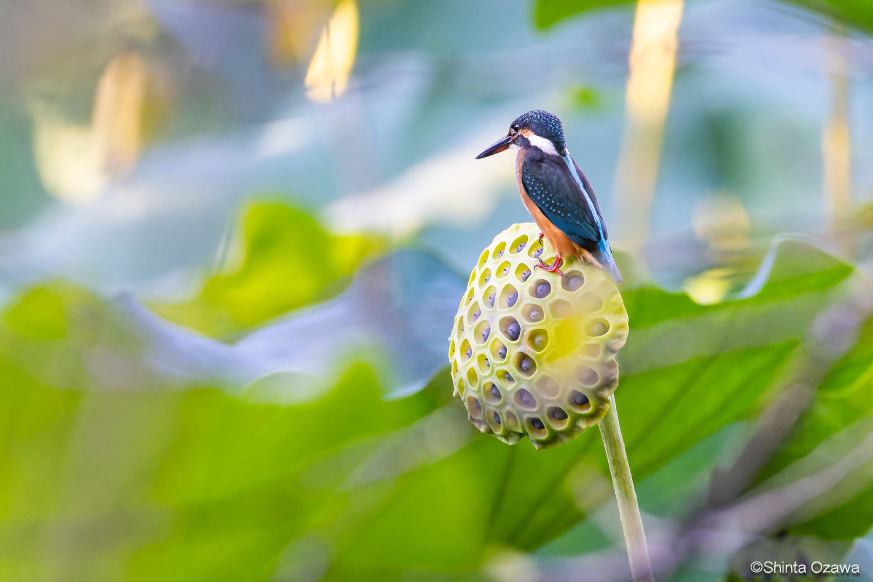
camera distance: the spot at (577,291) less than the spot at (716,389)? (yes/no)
yes
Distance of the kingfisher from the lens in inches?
Its depth is about 24.6 inches.
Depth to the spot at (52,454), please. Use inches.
The depth is 25.0 inches.
